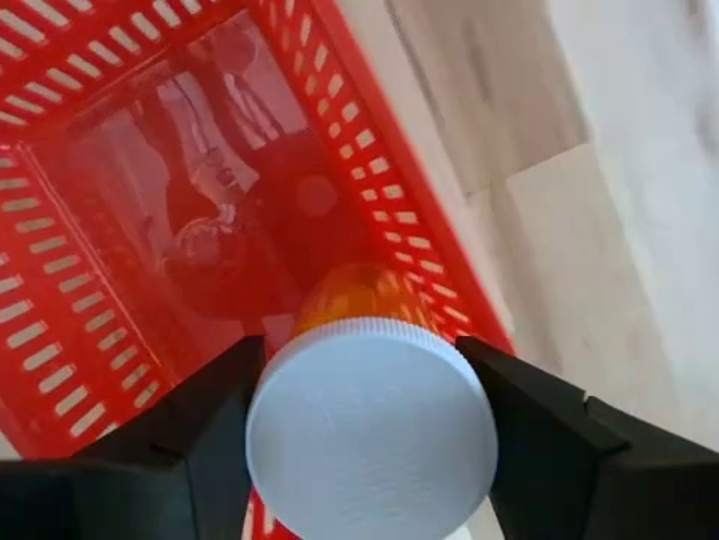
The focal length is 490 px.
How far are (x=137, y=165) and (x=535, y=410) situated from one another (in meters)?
0.136

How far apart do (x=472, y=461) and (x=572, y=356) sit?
0.103m

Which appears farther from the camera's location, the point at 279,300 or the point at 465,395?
the point at 279,300

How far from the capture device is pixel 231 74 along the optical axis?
148mm

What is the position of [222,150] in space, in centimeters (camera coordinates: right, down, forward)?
(-4.4, -3.8, 15.2)

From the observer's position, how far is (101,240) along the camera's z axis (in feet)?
0.508

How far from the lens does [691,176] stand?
0.543 ft

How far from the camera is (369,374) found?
8.3 centimetres

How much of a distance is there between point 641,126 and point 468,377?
0.122 metres

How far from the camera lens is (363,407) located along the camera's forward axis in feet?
0.277

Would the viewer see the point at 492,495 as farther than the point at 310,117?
No

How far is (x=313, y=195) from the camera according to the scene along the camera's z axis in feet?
0.511

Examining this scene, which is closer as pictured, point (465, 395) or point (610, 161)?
point (465, 395)

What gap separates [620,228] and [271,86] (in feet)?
0.402

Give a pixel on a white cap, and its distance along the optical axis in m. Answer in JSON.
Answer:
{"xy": [373, 429], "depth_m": 0.086}

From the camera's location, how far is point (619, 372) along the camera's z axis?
17.8cm

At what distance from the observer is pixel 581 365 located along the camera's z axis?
0.579ft

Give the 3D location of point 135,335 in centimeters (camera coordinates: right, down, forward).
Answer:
(-7.7, 2.2, 16.0)
